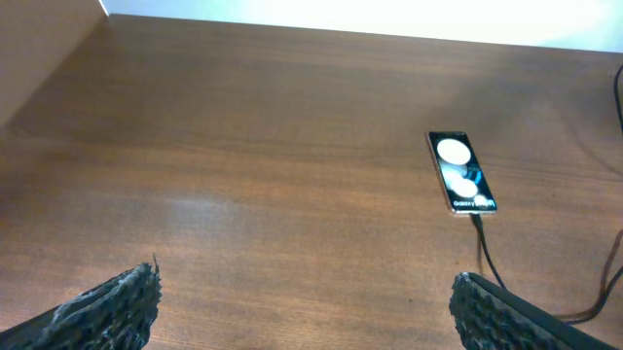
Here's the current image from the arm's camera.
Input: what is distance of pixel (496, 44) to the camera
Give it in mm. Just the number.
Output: 767
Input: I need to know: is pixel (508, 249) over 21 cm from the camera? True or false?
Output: true
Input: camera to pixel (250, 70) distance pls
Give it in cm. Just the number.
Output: 66.0
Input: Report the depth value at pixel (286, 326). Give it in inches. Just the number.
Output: 14.7
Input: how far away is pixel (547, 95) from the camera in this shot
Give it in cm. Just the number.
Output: 65.7
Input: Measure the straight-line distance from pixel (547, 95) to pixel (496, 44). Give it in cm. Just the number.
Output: 19.4
